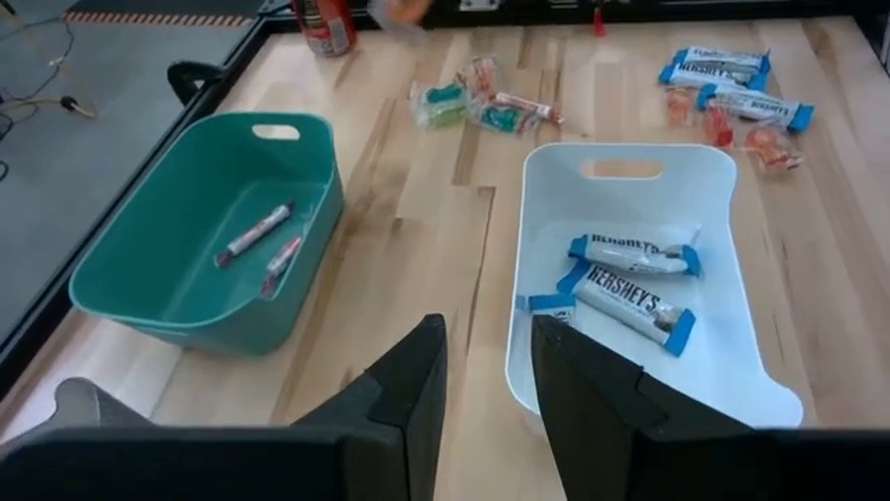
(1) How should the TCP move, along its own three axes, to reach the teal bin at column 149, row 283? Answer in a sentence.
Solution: Go 0.255 metres to the left, 0.090 metres down and 0.236 metres forward.
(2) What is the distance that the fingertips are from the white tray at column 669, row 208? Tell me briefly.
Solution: About 0.289 metres.
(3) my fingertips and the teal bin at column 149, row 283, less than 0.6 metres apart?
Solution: yes
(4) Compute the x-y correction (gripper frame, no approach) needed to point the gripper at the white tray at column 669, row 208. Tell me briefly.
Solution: Shift 0.159 metres to the right and 0.029 metres down.
